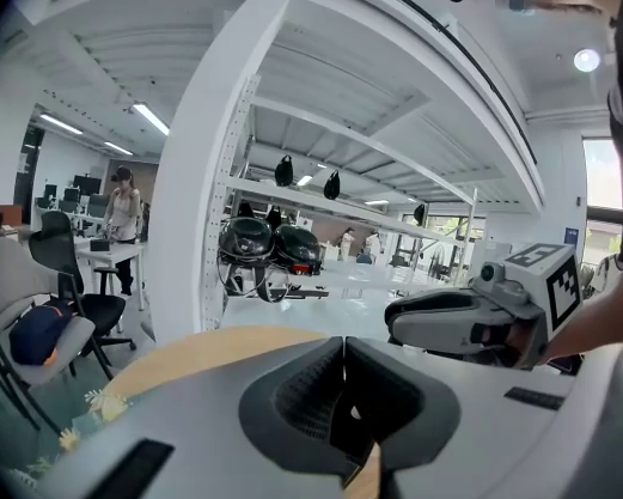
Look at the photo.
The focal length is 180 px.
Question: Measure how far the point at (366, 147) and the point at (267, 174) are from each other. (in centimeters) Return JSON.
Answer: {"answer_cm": 489.6}

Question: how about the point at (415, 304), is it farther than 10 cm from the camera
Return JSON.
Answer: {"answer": true}

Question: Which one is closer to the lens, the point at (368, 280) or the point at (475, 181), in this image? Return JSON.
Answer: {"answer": "point at (368, 280)"}

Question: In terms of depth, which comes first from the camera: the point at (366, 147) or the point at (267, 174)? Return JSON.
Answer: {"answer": "point at (366, 147)"}

